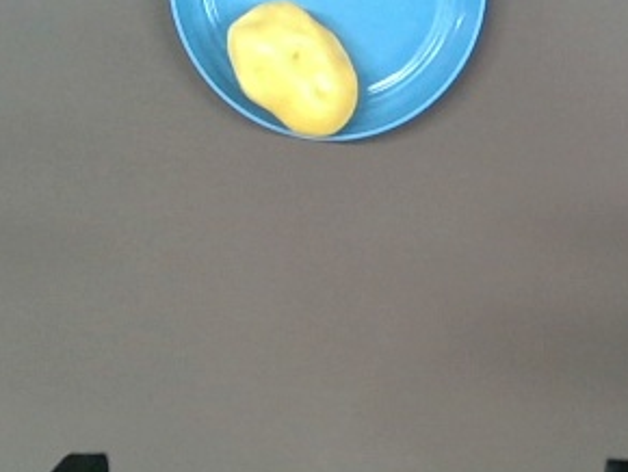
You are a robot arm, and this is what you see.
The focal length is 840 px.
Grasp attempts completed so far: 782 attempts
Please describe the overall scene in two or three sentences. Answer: A yellow, potato-shaped object rests on a blue plate, which is partly cut off by the top edge of the image. The rest of the view is mostly a plain, grey-brown surface. Small dark tips, probably those of the gripper, appear at the two bottom corners.
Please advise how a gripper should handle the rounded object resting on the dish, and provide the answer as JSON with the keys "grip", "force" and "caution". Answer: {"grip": "close the fingers across the narrower sides", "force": "gentle but firm", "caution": "avoid striking or tipping the dish's rim"}
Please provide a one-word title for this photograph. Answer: Potato
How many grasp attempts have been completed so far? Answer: 782 attempts
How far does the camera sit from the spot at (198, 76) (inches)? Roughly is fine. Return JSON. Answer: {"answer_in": 22}
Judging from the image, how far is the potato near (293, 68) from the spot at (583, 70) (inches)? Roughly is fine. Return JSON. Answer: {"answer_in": 8}
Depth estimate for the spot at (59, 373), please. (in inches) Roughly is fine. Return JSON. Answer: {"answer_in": 25}
